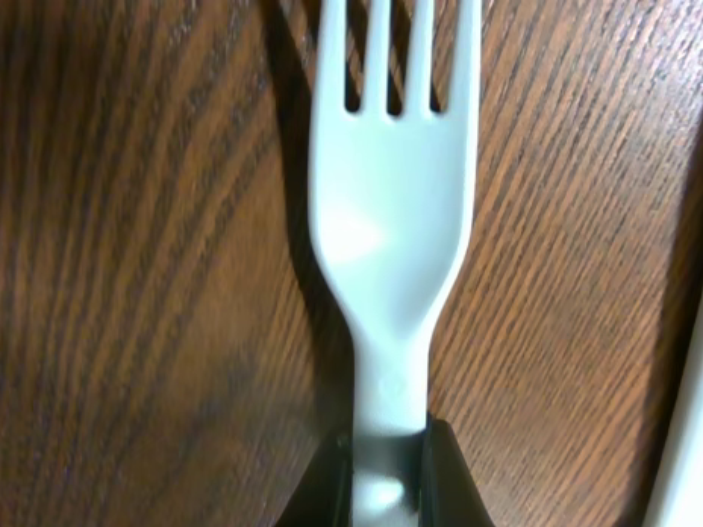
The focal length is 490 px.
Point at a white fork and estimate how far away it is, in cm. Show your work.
Position in the image: (391, 164)
Edge pixels: (320, 267), (456, 273)
Apparent span = sqrt((456 - 320)^2 + (273 - 267)^2) = 136 px
True span: about 2.2 cm
Distance from the camera = focal length * true span / apparent span = 490 * 2.2 / 136 = 7.9 cm
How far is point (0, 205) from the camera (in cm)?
7.9
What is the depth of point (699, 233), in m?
0.083
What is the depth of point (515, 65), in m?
0.073
